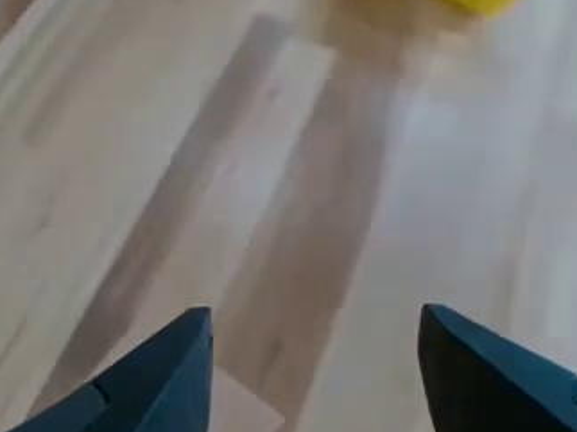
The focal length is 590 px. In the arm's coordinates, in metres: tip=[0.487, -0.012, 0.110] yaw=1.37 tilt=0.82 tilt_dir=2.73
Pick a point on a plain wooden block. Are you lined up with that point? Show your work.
Plain wooden block: at (246, 420)
Where the gripper would land if lowered straight down: (226, 412)
Offset right in the picture ≈ 0.008 m
Offset up in the picture ≈ -0.003 m
Picture right, in the arm's axes = (cos(yaw), sin(yaw)) = (cos(1.37), sin(1.37)) = (0.199, 0.980)
Picture up, in the arm's axes = (-sin(yaw), cos(yaw)) = (-0.980, 0.199)
Move = offset right × picture right + offset up × picture up = 0.008 × (0.199, 0.980) + (-0.003) × (-0.980, 0.199) = (0.005, 0.007) m
Target = tip + move = (0.487, -0.012) + (0.005, 0.007) = (0.492, -0.005) m
Length of the move = √(0.005² + 0.007²) = 0.009 m
Lined up (within 0.02 m)? 0.009 < 0.02, so yes
